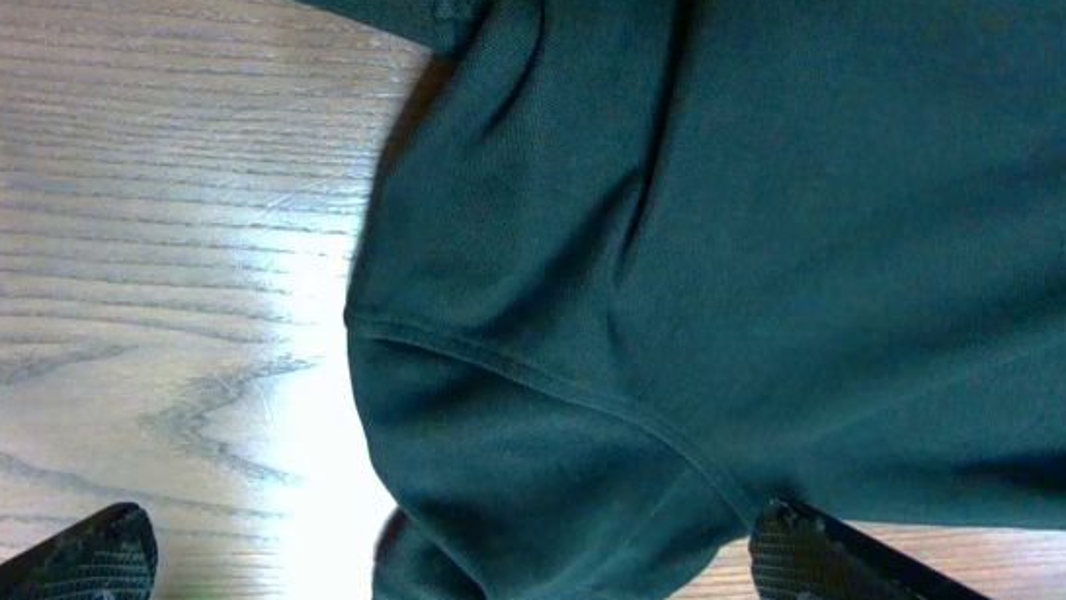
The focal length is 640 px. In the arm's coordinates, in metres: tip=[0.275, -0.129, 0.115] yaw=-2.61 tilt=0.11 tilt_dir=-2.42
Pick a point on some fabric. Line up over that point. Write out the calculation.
Fabric: at (713, 298)
Where the gripper would land: (414, 253)
Error right in the picture: about 0.106 m
Error up in the picture: about -0.019 m
Picture right, in the arm's axes = (cos(yaw), sin(yaw)) = (cos(-2.61), sin(-2.61)) = (-0.862, -0.507)
Picture up, in the arm's axes = (-sin(yaw), cos(yaw)) = (0.507, -0.862)
Move = error right * picture right + error up * picture up = 0.106 * (-0.862, -0.507) + (-0.019) * (0.507, -0.862) = (-0.101, -0.037) m
New position = tip + move = (0.275, -0.129) + (-0.101, -0.037) = (0.174, -0.166) m
Distance to move = sqrt((-0.101)^2 + (-0.037)^2) = 0.108 m
Lined up already (within 0.02 m)? 0.108 >= 0.02, so no
